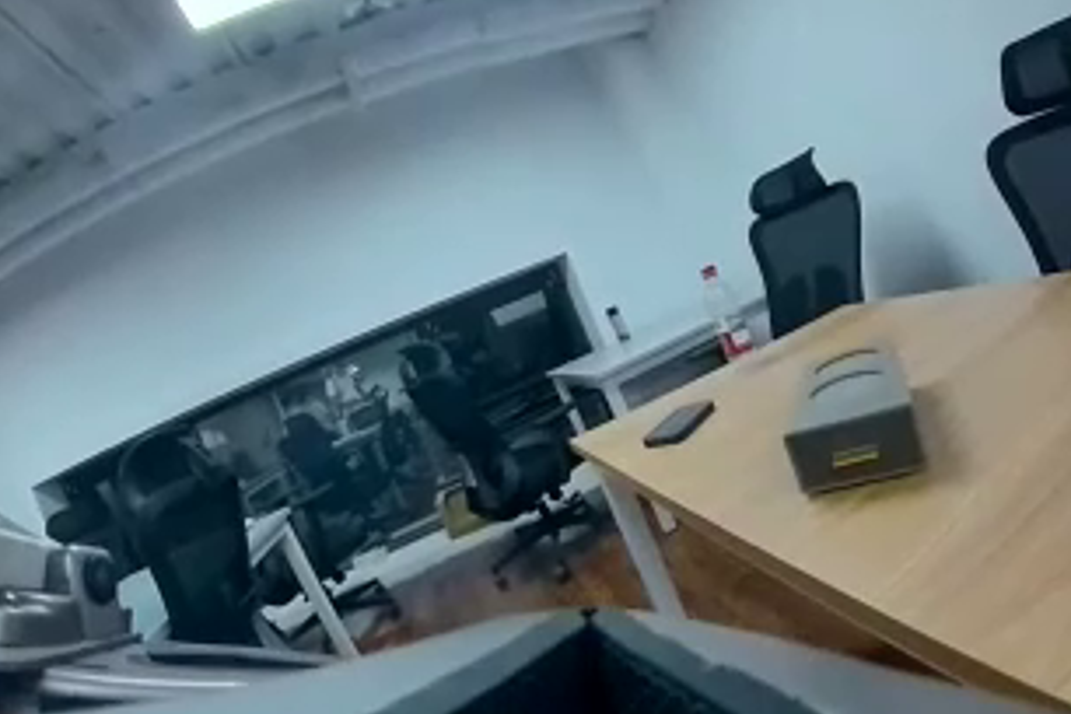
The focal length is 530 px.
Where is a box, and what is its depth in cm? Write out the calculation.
Location: (859, 425)
Edges: (786, 435), (913, 406)
Span in pixels = √((913 − 786)² + (435 − 406)²) = 130 px
True span ≈ 11.5 cm
Distance = focal length × true span ÷ span in pixels = 530 × 11.5 ÷ 130 = 46.9 cm
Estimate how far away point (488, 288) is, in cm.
300.1
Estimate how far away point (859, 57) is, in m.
1.713
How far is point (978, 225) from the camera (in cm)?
156.1
